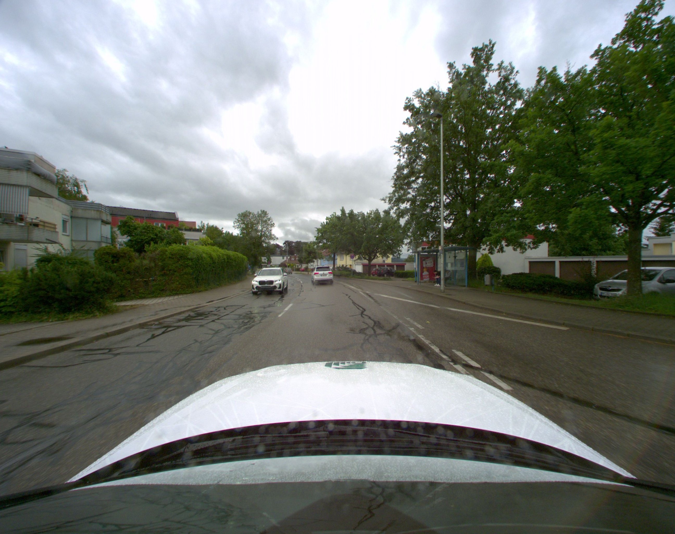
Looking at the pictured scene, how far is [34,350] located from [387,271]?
40.9m

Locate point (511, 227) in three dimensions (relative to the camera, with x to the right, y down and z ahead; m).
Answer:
(6.65, -1.48, 9.91)

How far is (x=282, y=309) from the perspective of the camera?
9.74 metres

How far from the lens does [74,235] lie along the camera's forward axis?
21687 mm

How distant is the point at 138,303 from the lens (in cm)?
1200

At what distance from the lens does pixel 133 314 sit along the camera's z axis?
29.6 feet

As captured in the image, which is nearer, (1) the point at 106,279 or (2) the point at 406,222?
(1) the point at 106,279

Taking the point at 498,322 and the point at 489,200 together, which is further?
the point at 489,200

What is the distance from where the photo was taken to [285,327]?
679cm

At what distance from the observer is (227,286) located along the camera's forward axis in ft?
69.0

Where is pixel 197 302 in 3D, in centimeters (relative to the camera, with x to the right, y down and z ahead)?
(-701, 177, 1227)

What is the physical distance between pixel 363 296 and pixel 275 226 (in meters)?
42.6

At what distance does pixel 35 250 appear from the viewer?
16668 mm

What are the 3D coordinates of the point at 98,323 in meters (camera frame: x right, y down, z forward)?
(-7.19, 1.68, 7.44)

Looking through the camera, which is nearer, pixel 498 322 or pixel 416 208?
pixel 498 322

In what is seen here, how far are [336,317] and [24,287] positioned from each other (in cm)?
970

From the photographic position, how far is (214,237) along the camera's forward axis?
2116 inches

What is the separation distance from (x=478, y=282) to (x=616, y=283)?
6.21m

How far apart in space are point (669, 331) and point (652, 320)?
1170 millimetres

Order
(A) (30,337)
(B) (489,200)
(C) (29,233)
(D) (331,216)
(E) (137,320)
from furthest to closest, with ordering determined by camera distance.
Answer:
(D) (331,216)
(C) (29,233)
(B) (489,200)
(E) (137,320)
(A) (30,337)

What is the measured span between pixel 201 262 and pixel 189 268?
121 cm

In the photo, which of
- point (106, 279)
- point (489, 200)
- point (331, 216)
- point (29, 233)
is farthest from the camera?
point (331, 216)

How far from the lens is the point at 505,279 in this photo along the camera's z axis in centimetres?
1481
